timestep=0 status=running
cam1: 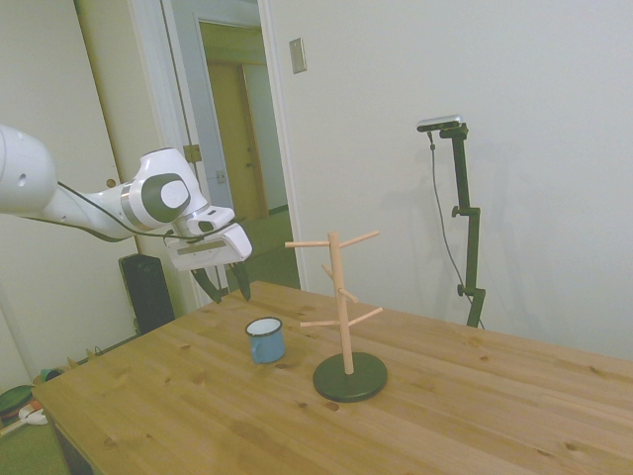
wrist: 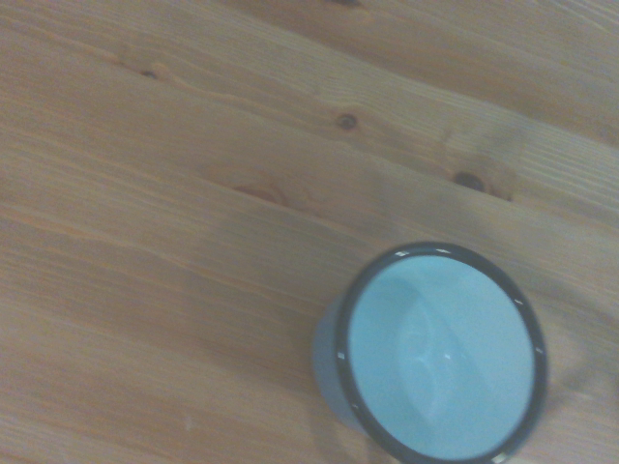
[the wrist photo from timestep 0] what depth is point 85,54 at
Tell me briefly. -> It's roughly 32.0 centimetres from the lens.
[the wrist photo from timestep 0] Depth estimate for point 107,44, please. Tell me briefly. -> 32.3 centimetres, roughly.
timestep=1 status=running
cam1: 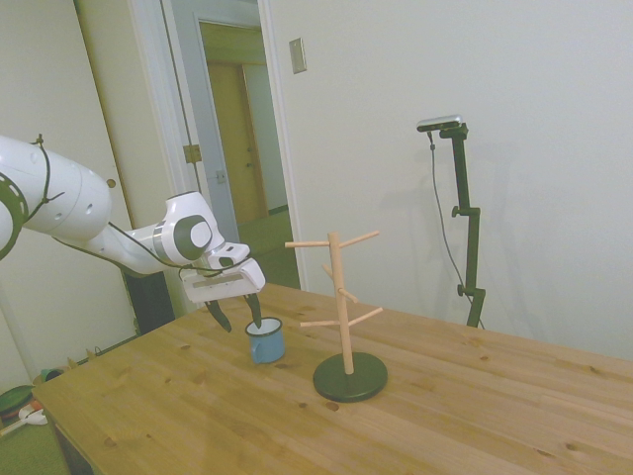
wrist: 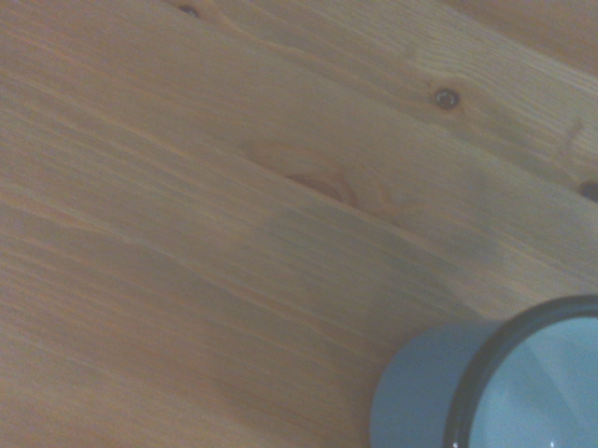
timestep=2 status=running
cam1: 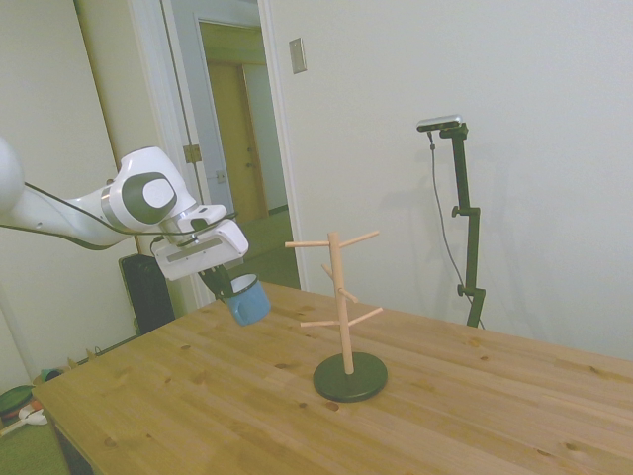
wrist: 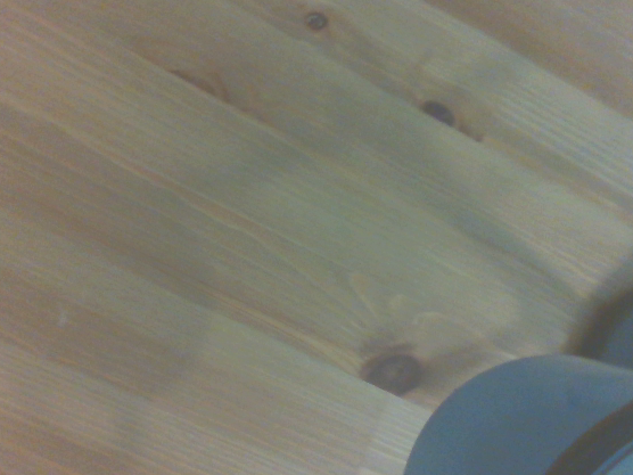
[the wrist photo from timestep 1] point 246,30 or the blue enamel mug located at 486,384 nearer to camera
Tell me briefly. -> Looks like the blue enamel mug located at 486,384.
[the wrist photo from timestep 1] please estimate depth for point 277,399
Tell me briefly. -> Somewhere near 20.8 centimetres.
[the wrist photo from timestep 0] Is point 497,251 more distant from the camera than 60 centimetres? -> no
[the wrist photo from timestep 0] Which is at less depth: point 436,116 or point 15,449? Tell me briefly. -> The closer one is point 15,449.
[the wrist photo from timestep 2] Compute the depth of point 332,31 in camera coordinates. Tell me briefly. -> 34.8 centimetres or so.
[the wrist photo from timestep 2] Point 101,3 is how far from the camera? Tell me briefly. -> I'd say 31.4 centimetres.
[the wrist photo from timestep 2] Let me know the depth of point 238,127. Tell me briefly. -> Point 238,127 sits about 32.5 centimetres away.
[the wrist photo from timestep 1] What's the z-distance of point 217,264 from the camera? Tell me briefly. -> About 21.3 centimetres.
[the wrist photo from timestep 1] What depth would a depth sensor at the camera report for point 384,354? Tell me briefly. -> 21.9 centimetres from the camera.
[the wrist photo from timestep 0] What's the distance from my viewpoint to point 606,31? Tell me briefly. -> That's 38.8 centimetres.
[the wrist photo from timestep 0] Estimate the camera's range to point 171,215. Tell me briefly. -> I'd estimate 30.8 centimetres.
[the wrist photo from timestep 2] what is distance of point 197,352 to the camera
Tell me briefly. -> Around 30.3 centimetres.
